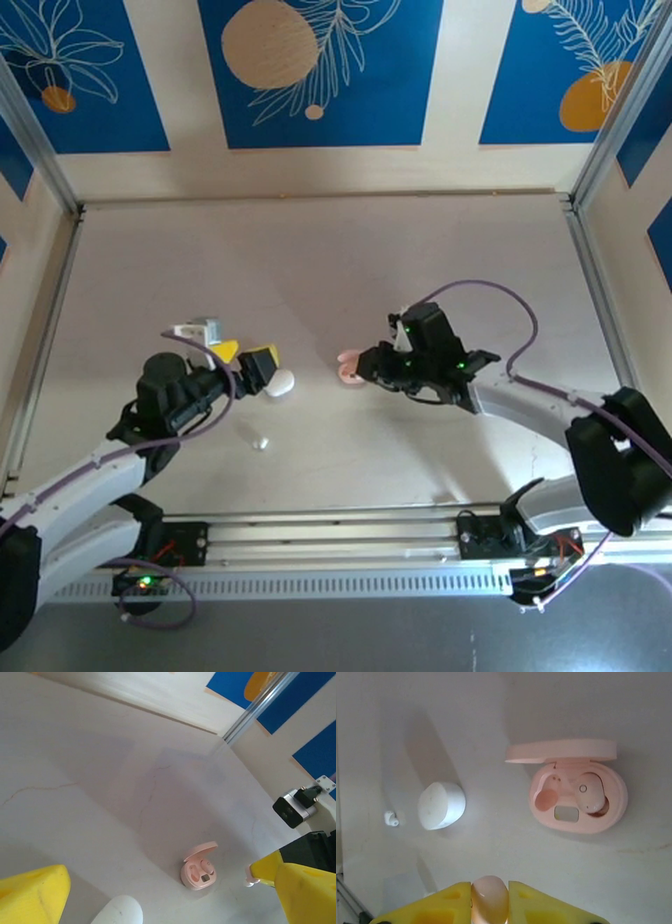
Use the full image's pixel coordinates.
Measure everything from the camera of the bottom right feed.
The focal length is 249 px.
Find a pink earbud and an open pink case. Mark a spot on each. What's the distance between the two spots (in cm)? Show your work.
Pink earbud: pixel (590, 791), depth ≈ 13.1 cm
Open pink case: pixel (578, 796), depth ≈ 13.7 cm
Difference across the image ≈ 0.5 cm
Depth difference = 13.7 − 13.1 = 0.6 cm
Straight-line distance = √(difference across the image² + depth difference²) = √(0.5² + 0.6²) = 0.8 cm
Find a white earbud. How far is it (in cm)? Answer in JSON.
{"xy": [392, 819], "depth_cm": 35.3}
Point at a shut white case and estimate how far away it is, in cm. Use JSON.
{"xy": [441, 806], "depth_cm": 22.7}
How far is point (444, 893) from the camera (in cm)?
8.2
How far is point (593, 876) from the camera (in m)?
0.154
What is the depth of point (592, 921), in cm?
6.4
